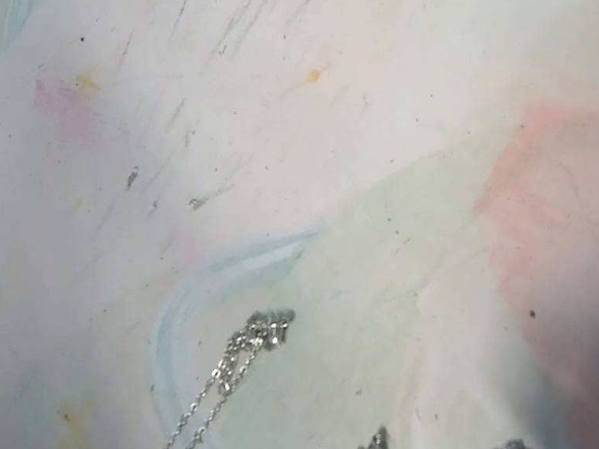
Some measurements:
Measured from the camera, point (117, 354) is 21.5 centimetres away.
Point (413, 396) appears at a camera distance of 13.0 centimetres.
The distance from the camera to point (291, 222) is 16.9 centimetres.
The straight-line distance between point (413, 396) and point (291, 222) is 6.3 centimetres.
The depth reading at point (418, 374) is 13.0 centimetres.
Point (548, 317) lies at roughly 11.0 centimetres from the camera.
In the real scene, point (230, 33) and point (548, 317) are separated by 15.4 centimetres, point to point.
